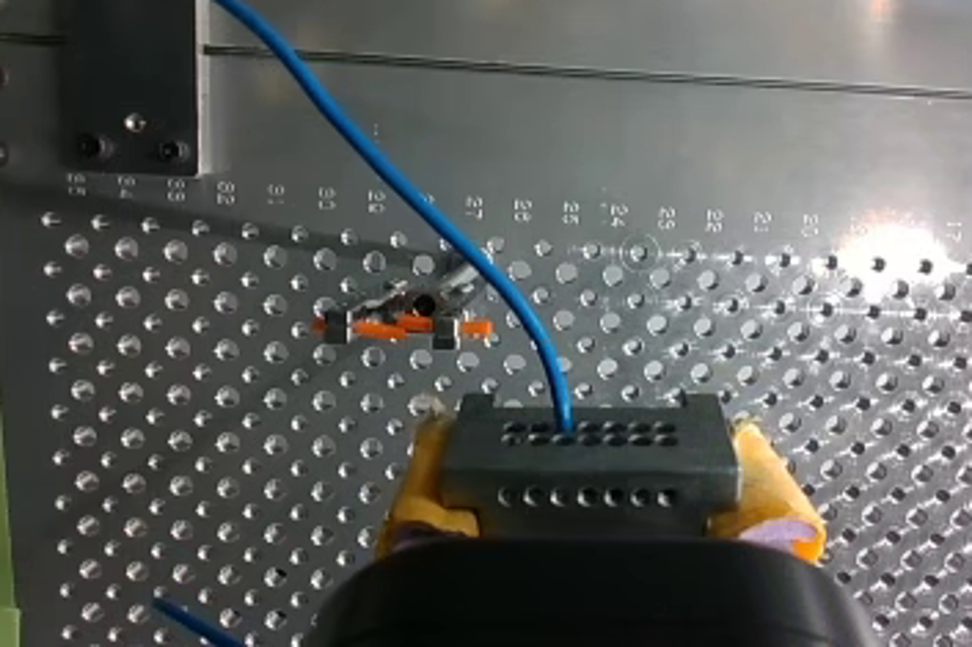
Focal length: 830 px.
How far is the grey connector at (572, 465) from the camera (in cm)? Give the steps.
Actual size ≈ 4.2 cm
Edge pixels: (441, 465), (736, 465)
Size in the image = 736 − 441 = 295 px
Depth = focal length × actual size / size in the image = 830 × 4.2 / 295 = 11.8 cm
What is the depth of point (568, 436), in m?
0.12
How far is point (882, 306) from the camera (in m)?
0.35
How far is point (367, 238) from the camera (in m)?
0.34
